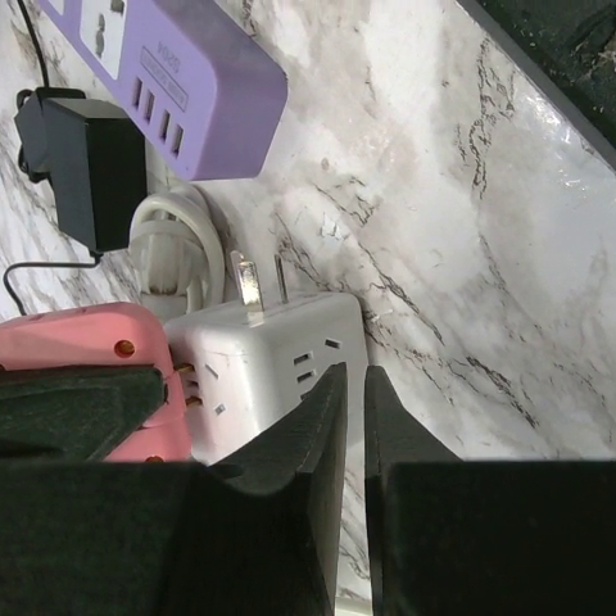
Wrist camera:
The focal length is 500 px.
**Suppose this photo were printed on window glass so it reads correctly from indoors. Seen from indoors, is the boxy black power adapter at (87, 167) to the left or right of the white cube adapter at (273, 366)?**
left

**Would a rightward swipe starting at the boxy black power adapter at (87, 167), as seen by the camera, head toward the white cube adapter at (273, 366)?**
yes

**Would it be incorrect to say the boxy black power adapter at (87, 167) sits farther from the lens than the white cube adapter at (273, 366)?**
no

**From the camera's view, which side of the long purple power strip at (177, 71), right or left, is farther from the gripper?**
left

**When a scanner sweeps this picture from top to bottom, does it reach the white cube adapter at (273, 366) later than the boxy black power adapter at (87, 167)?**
yes

